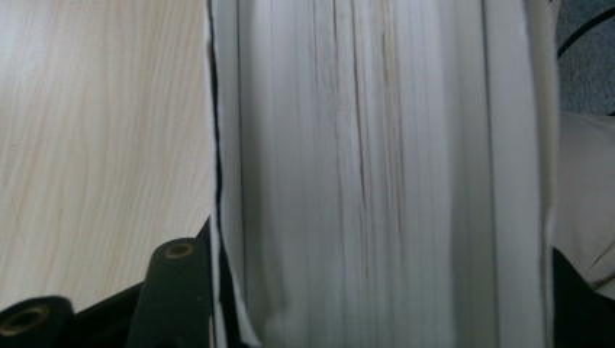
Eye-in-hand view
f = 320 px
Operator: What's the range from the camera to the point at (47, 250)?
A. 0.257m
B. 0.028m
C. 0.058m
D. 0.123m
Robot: A
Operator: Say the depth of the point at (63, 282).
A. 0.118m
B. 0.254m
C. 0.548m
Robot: B
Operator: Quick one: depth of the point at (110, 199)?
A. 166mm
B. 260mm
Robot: B
